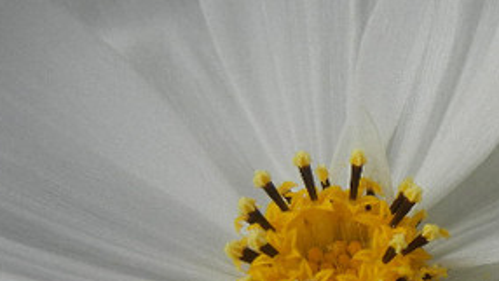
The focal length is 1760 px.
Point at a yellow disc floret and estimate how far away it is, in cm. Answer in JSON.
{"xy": [332, 262], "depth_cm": 11.6}
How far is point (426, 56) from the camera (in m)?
0.117
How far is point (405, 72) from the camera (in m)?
0.116
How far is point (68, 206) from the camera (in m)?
0.114
